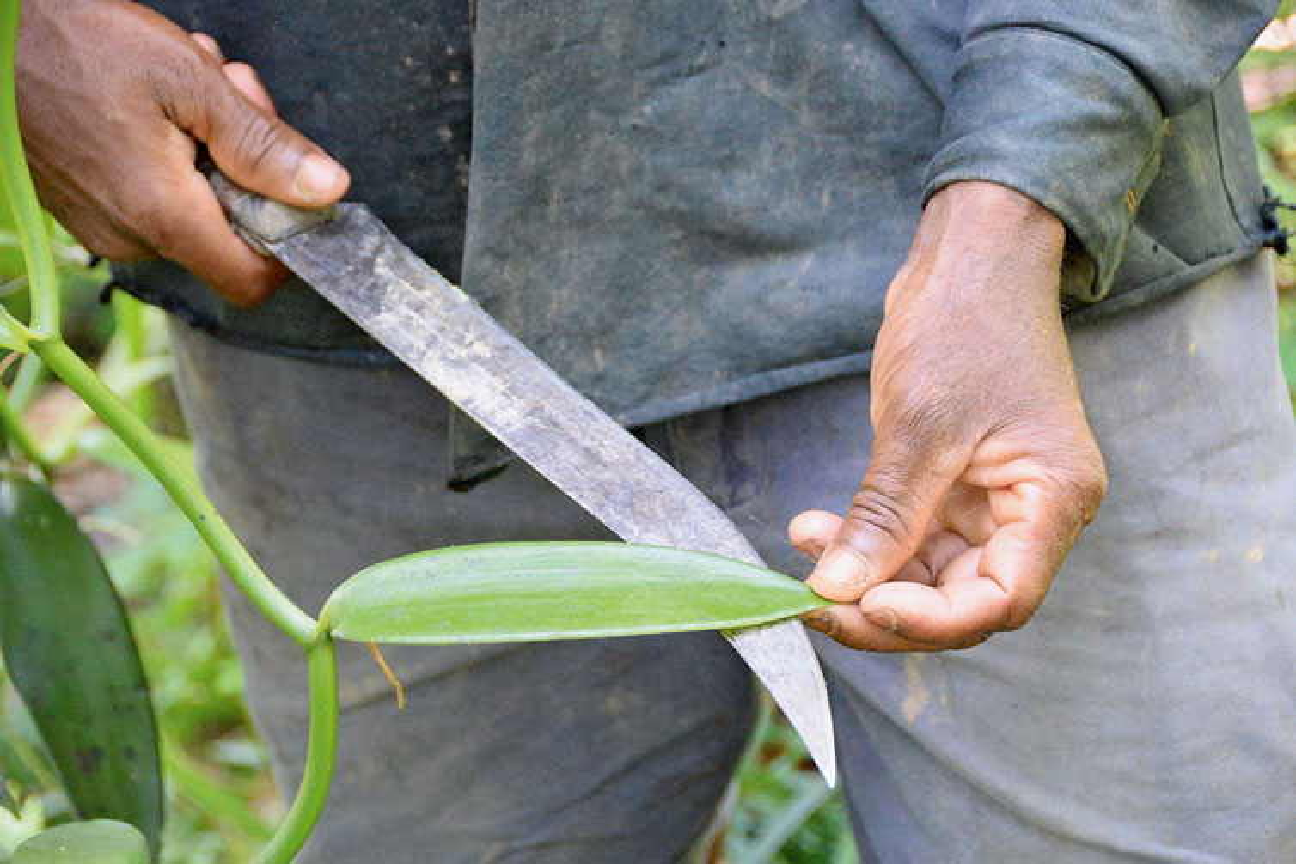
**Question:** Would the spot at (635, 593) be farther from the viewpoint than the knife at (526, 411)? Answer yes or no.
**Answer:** no

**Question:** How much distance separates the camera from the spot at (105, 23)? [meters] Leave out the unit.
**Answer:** 0.800

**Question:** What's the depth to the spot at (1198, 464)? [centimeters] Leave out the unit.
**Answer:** 77.7

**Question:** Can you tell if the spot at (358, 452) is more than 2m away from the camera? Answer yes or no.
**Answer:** no

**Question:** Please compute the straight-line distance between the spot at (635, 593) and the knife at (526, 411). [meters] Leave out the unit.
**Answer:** 0.178

